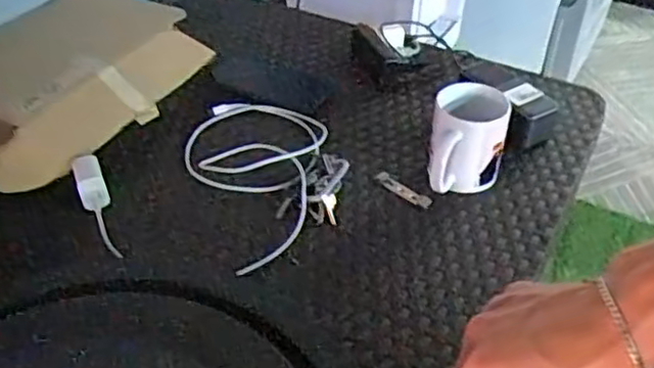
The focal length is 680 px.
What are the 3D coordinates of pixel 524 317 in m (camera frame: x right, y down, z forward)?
(0.105, 0.070, 0.360)

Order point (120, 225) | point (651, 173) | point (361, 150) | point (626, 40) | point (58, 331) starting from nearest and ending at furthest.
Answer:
point (58, 331) → point (120, 225) → point (361, 150) → point (651, 173) → point (626, 40)

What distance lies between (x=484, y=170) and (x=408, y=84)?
0.21m

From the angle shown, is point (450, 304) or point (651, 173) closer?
point (450, 304)

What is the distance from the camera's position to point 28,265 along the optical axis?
2.022ft

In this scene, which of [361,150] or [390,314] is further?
[361,150]

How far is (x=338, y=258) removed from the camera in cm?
68.5

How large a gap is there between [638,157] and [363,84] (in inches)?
38.07

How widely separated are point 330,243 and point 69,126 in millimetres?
310

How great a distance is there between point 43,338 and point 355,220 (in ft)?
1.08

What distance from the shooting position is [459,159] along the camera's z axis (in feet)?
2.41

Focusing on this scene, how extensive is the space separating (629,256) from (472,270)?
0.34m

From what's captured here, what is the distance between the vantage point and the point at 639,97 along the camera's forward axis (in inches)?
67.25

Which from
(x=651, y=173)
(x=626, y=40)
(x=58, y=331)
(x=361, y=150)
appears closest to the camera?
(x=58, y=331)

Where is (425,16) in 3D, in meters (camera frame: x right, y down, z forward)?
(0.201, -0.341, 1.390)

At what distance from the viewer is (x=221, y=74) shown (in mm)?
880

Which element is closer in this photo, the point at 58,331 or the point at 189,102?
the point at 58,331

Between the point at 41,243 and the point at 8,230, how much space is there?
0.03 metres

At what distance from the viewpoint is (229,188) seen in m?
0.75

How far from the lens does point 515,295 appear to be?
37.7 centimetres

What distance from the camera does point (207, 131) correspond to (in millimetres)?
824

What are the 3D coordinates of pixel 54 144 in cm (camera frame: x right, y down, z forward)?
(-28.8, -4.2, 72.0)

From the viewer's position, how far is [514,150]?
0.81 metres
